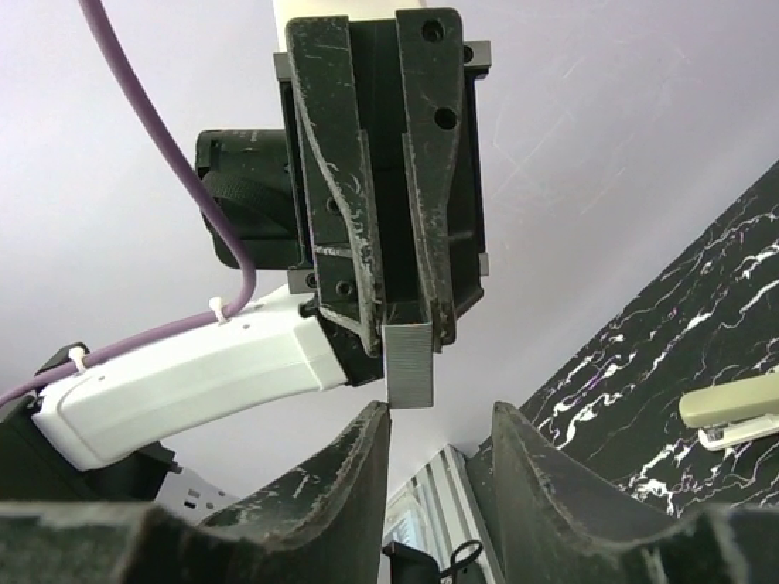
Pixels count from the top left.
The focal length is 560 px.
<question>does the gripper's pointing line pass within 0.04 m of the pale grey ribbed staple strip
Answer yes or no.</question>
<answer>Yes.</answer>
